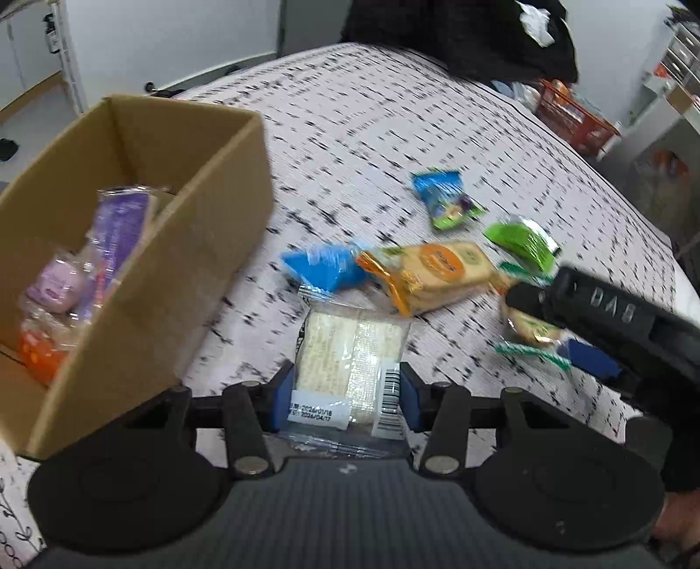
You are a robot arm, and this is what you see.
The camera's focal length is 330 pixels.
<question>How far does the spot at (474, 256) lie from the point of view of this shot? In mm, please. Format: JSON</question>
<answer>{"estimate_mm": 211}</answer>
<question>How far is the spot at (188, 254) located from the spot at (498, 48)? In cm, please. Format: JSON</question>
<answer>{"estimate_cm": 58.8}</answer>
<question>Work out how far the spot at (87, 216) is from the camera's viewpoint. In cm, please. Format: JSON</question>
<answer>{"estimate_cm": 19.5}</answer>
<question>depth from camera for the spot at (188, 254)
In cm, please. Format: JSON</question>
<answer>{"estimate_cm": 13.4}</answer>
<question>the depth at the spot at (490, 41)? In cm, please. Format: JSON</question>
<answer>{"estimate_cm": 38.4}</answer>
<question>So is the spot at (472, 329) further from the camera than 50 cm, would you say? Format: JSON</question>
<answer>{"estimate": false}</answer>
